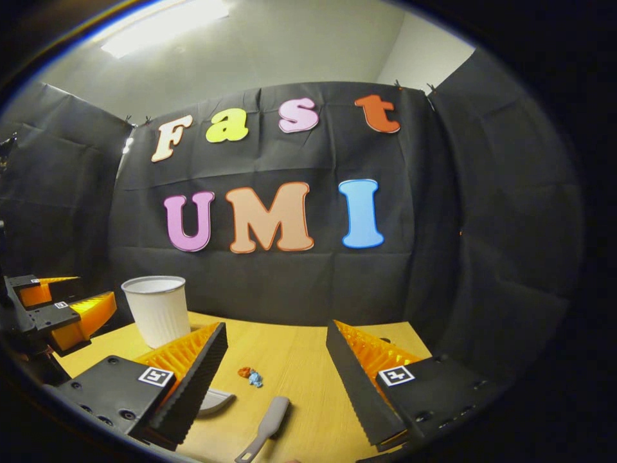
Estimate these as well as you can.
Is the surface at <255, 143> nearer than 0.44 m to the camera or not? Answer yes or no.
No
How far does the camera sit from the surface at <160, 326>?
0.427 m
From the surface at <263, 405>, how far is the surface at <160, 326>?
0.383 m
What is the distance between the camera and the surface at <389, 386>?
0.055 m
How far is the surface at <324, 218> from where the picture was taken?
0.758 m
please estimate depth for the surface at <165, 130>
0.864 m
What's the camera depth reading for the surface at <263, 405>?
0.274 m
